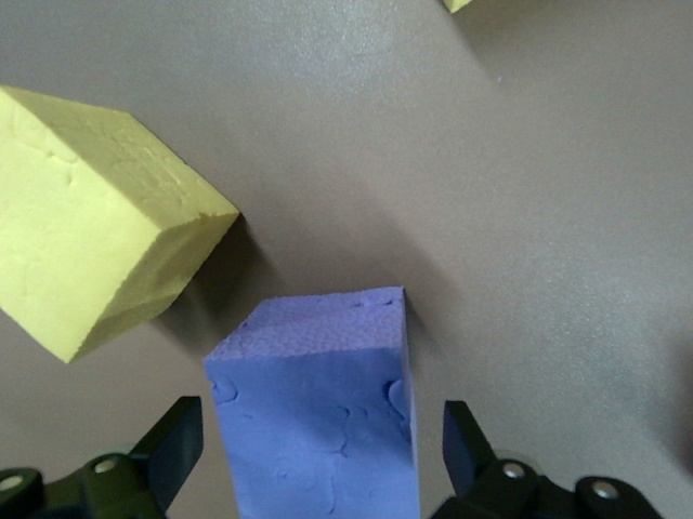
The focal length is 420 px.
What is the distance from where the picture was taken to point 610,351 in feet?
0.549

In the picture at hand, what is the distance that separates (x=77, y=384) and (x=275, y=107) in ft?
0.549

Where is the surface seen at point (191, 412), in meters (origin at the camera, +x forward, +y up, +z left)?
(0.141, -0.050, 0.054)

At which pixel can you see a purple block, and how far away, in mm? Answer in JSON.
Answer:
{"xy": [321, 411], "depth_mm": 125}

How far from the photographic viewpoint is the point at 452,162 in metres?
0.160

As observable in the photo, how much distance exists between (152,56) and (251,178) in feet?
0.203

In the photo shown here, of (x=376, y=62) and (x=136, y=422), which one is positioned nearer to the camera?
(x=376, y=62)

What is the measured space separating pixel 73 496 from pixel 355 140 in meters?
0.140

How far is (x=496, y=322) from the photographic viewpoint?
17.1 centimetres

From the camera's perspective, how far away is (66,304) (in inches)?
5.01

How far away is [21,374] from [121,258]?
146mm

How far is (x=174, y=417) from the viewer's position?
13.2 cm

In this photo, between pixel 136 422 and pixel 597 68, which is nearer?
pixel 597 68

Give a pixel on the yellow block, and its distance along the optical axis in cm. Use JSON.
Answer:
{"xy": [99, 253], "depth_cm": 12.2}

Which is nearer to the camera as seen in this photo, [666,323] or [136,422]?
[666,323]

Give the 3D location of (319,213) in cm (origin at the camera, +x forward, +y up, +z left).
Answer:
(17.1, 2.1, 1.2)

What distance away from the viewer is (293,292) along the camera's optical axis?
0.180 meters

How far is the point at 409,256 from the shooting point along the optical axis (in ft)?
0.558

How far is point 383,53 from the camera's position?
0.506 feet
